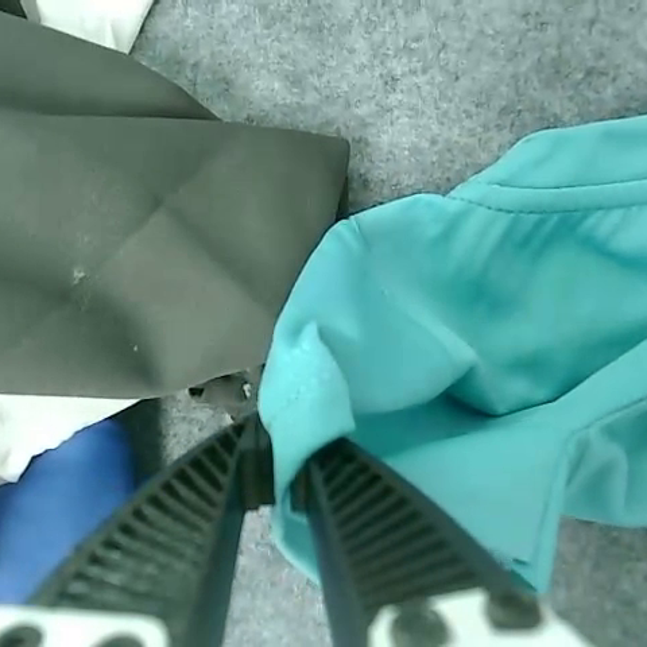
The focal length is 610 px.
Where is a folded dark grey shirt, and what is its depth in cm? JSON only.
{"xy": [89, 229], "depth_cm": 15.6}
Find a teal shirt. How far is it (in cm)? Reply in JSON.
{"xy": [519, 310], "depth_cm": 18.1}
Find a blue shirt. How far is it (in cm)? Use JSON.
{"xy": [62, 506], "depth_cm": 18.9}
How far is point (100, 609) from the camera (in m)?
0.08
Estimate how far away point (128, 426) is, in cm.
22.3
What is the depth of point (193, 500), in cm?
10.1
